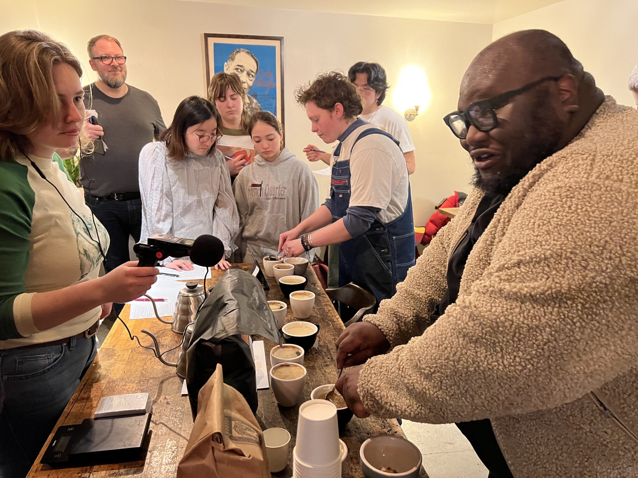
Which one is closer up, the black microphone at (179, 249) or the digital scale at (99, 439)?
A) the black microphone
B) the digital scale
B) the digital scale
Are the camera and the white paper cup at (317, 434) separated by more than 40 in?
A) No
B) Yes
A) No
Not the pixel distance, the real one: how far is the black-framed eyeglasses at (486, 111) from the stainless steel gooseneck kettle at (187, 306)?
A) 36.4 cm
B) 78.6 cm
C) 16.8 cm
B) 78.6 cm
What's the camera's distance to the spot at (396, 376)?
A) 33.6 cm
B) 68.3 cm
B) 68.3 cm
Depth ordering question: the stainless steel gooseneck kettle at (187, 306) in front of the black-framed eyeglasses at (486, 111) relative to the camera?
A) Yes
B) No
B) No
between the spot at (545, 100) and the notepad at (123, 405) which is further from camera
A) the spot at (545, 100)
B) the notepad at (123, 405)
B) the notepad at (123, 405)
